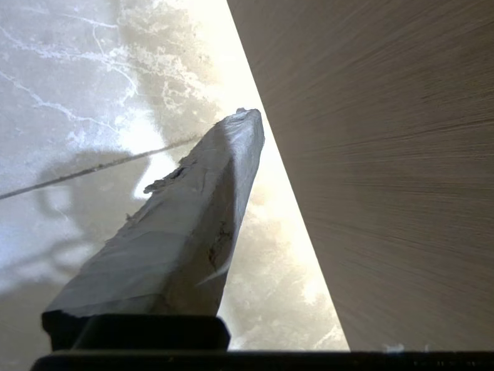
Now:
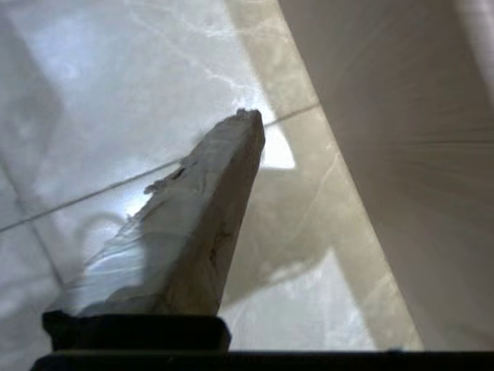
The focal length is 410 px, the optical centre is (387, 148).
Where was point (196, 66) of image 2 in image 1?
[21, 90]
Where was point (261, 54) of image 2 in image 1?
[111, 83]
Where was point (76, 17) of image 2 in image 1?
out of view
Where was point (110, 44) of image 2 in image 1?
out of view
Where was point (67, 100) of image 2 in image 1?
out of view
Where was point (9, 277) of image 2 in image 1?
out of view
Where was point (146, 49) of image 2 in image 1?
out of view
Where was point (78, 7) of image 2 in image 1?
out of view
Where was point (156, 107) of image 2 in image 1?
out of view
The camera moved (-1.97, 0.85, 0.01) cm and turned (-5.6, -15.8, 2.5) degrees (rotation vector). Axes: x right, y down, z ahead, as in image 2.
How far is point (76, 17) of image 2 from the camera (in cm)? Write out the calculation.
In image 1: out of view, so can't triangulate
Depth by eye ≈ 45.6 cm
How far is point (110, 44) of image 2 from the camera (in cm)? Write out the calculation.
In image 1: out of view, so can't triangulate
Depth by eye ≈ 46.5 cm
